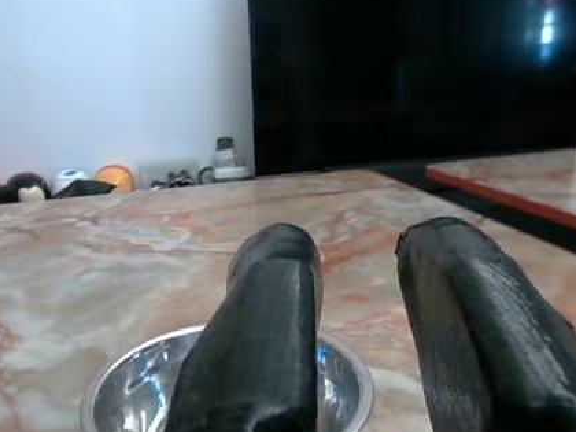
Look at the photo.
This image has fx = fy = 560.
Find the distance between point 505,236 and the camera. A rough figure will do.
It's roughly 0.67m from the lens.
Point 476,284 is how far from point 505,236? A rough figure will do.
Approximately 0.65m.
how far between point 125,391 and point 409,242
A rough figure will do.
My estimate is 0.26m.
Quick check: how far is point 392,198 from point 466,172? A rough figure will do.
Approximately 0.23m.
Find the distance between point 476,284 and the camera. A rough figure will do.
It's roughly 0.07m from the lens.
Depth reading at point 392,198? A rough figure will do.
Looks like 0.87m.
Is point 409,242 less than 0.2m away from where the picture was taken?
Yes
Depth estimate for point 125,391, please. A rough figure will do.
0.31m or so.
